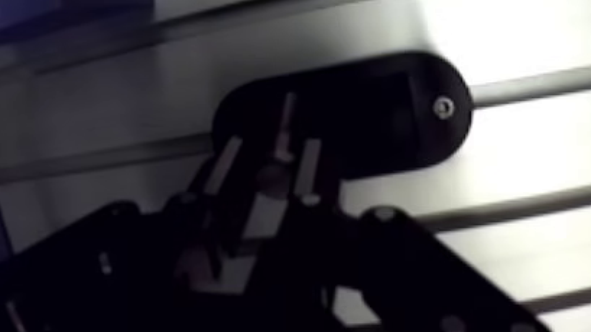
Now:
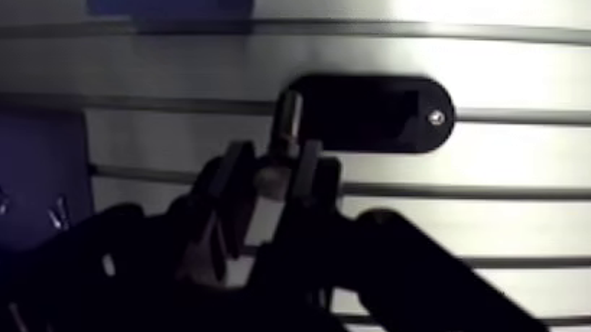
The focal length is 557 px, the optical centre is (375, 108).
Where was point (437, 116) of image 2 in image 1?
[443, 104]
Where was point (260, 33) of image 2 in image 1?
[174, 39]
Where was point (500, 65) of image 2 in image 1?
[520, 12]
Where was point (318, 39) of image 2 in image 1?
[253, 30]
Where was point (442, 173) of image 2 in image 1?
[473, 188]
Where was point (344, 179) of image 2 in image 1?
hidden
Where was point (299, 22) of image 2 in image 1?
[223, 12]
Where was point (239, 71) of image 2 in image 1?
[155, 98]
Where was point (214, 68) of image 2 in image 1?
[124, 101]
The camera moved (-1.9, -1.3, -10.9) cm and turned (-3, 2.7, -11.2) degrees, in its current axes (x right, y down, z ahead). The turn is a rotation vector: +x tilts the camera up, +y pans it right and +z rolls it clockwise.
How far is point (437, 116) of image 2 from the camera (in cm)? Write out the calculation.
Same point in image 1: (443, 104)
Lens distortion: small
Corrected for the turn = (443, 104) rotated by (3, -2.7, 11.2) degrees = (419, 86)
Shift in y = 86 - 116 = -30 px
Pixels from centre = 86 - 108 = -22 px
Depth = (focal length * move down - pixels from centre * move ahead) / shift = (557 * (-1.3) - (-22) * (-10.9)) / (-30) = (-724.1 - 239.8) / (-30) = -963.9 / (-30) = 32.1 cm
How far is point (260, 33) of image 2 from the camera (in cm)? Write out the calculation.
Same point in image 1: (174, 39)
Lens distortion: too large to triangulate
Depth by eye: about 32.7 cm
